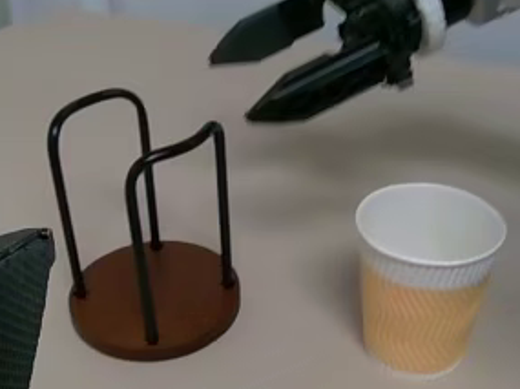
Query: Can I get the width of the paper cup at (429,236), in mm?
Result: 62 mm
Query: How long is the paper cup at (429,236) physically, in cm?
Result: 9.5 cm
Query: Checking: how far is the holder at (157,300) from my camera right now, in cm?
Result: 41.0 cm
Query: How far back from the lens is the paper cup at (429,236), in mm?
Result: 374 mm
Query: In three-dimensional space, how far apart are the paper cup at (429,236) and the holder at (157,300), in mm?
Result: 153 mm
